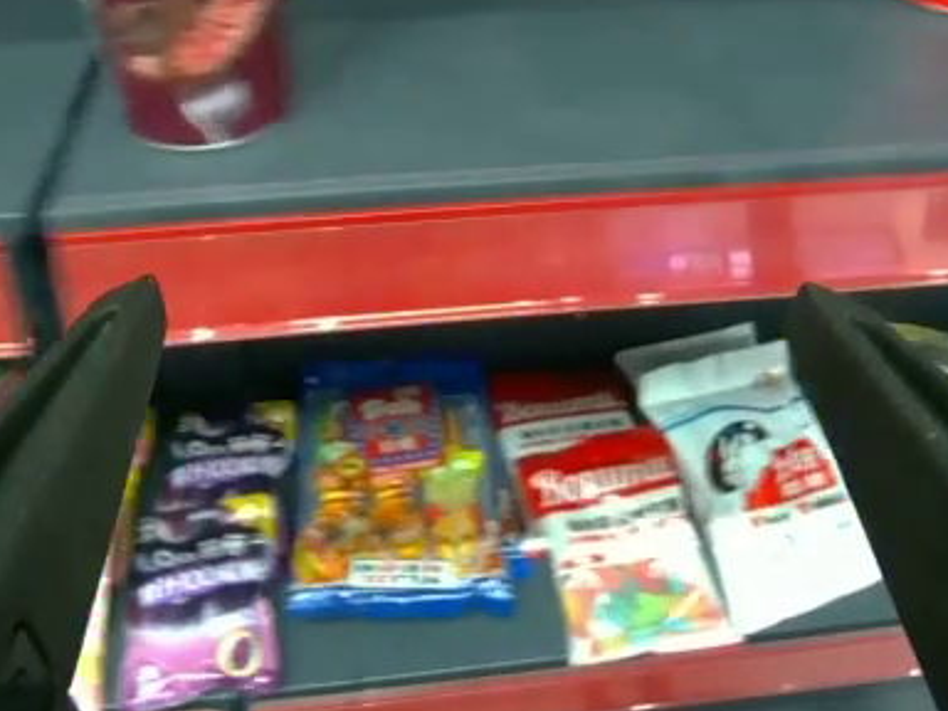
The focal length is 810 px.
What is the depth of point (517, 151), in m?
0.288
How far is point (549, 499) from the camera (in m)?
0.629
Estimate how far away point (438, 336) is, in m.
0.736
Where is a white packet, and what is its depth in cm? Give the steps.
Position in the image: (722, 401)
Edge pixels: (706, 358), (811, 609)
Size in the image = √((811 - 706)² + (609 - 358)²) = 272 px
True size ≈ 21.2 cm
Depth = focal length × true size / size in the image = 810 × 21.2 / 272 = 63.1 cm
